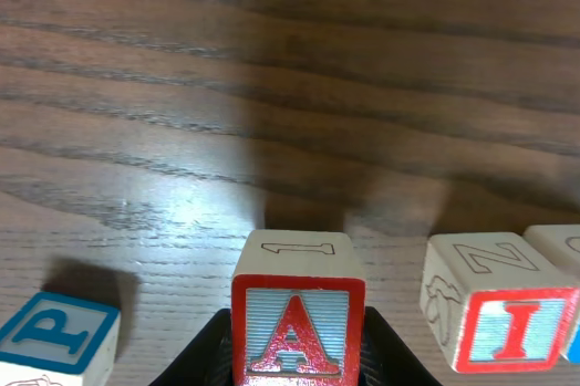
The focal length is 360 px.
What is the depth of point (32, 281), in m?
0.12
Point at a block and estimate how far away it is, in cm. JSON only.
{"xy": [497, 294], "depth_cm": 9.2}
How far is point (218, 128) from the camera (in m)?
0.10
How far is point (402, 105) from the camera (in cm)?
10.3
